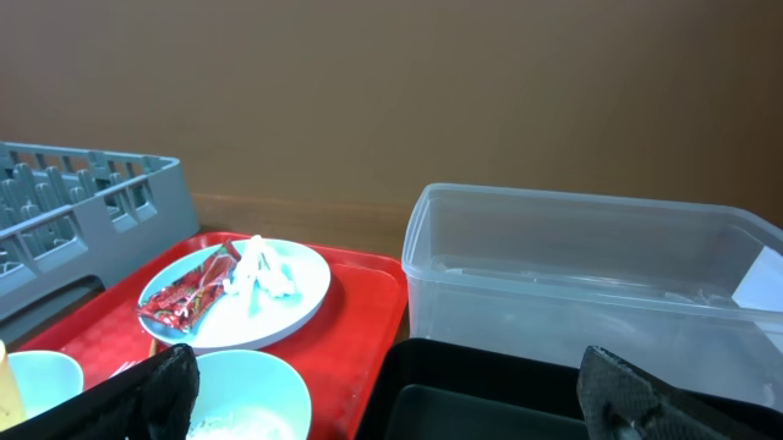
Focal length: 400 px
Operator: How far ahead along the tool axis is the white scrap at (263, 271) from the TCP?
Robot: 29.4 centimeters
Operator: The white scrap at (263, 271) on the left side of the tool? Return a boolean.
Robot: true
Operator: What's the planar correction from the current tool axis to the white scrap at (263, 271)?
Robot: 13.6 centimeters to the left / 15.9 centimeters down
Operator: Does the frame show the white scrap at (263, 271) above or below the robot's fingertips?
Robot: above
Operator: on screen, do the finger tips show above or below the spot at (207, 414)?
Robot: above
